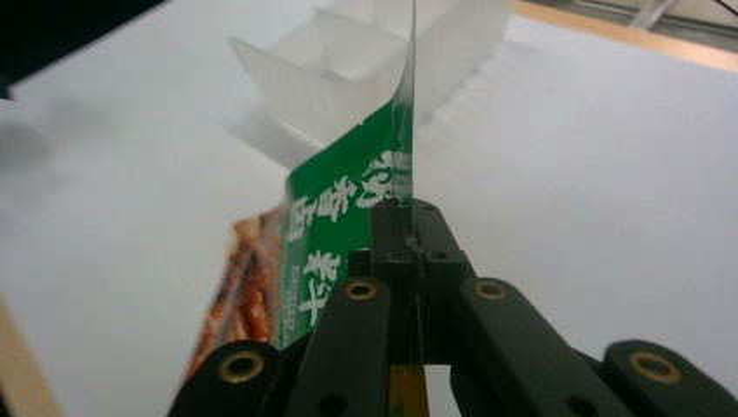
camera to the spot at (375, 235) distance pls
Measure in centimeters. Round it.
~9 centimeters

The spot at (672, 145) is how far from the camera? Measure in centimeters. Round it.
~27 centimeters

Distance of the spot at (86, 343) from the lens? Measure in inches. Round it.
~10 inches

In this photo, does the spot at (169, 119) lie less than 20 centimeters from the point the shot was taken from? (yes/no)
no

